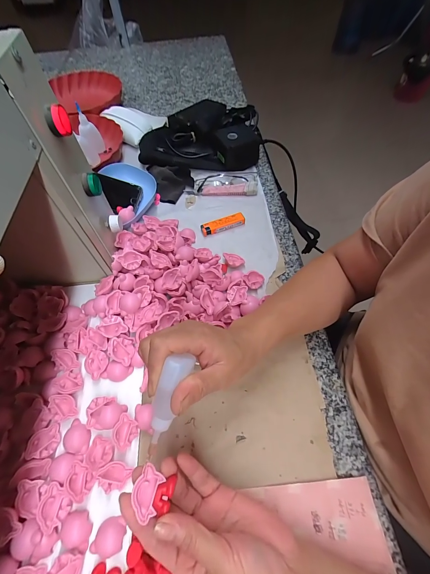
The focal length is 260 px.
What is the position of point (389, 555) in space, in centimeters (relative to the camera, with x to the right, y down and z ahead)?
(16.9, 25.9, 25.0)

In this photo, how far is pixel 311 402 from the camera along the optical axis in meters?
0.32

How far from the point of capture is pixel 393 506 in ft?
0.96

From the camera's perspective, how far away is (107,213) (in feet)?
1.31

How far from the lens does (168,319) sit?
1.152 feet

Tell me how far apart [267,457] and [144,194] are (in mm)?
471

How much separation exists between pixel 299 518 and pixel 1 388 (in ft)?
1.21

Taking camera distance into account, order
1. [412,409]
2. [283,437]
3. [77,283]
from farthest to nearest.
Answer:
[77,283], [283,437], [412,409]

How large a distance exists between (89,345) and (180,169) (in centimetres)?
40.0

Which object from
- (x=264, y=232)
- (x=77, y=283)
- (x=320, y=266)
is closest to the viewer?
(x=320, y=266)

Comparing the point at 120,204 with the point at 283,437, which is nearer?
the point at 283,437

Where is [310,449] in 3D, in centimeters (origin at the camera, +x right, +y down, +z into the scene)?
(11.0, 18.6, 29.8)

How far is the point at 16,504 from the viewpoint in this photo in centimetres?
25.3

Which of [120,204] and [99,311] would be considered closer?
[99,311]

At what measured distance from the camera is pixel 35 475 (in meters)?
0.27

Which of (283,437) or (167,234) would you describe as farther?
(167,234)

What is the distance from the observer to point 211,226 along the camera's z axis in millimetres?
467

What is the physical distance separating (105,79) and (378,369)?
101.3cm

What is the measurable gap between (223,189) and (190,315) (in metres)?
0.29

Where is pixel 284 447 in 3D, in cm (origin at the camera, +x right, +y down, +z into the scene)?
(8.1, 18.5, 29.9)

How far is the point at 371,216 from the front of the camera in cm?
29.7

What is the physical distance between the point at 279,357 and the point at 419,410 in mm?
155

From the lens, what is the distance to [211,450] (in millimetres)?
301
